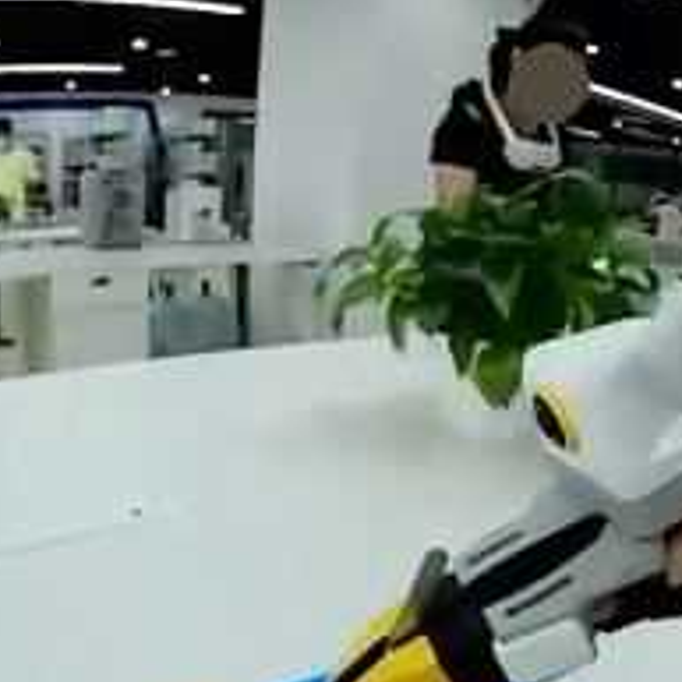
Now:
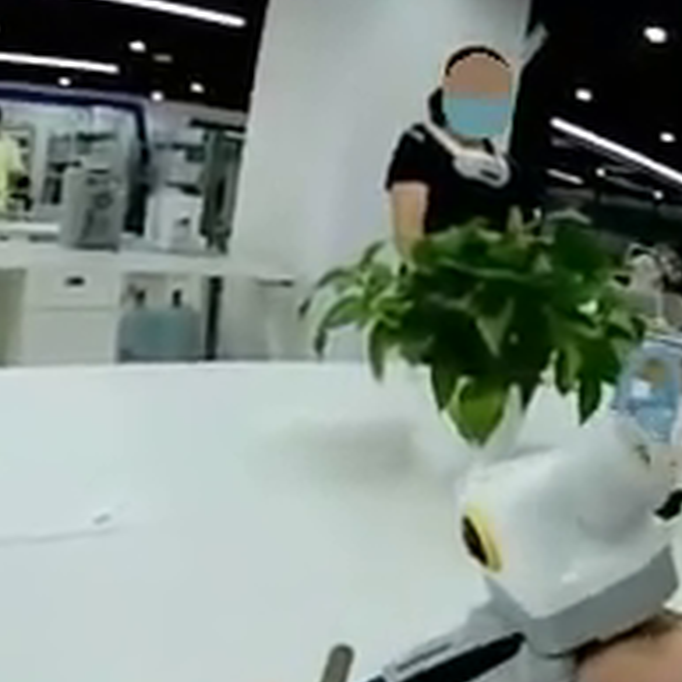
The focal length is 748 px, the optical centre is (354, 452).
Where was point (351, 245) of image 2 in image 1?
[365, 222]
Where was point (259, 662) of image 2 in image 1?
[288, 635]
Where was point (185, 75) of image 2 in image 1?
[191, 68]
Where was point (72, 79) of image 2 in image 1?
[78, 83]
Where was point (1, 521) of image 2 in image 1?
[39, 522]
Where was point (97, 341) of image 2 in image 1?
[128, 338]
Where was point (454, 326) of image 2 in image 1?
[466, 294]
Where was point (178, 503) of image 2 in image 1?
[210, 490]
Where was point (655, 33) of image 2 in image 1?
out of view
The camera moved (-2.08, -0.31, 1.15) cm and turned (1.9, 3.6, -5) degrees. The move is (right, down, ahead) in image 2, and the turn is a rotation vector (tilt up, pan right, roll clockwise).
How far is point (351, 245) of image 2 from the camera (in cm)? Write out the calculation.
Same point in image 1: (365, 222)
Lens distortion: too large to triangulate
Depth ~ 310.8 cm
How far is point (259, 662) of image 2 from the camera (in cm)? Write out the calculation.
Same point in image 1: (288, 635)
Lens distortion: too large to triangulate
Depth ~ 48.1 cm
